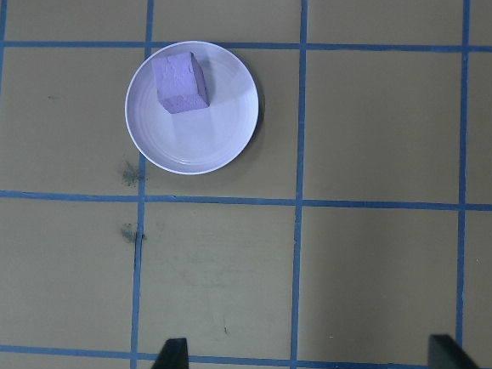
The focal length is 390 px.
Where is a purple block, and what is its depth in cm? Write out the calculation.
Position in the image: (178, 73)
Endpoints: (175, 55), (185, 110)
Size in pixels = √((185 - 175)² + (110 - 55)²) = 56 px
True size ≈ 7.8 cm
Distance from the camera = focal length × true size / size in pixels = 390 × 7.8 / 56 = 54.3 cm
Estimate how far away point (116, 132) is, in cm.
60.7
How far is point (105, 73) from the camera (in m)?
0.612
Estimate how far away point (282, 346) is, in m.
0.582
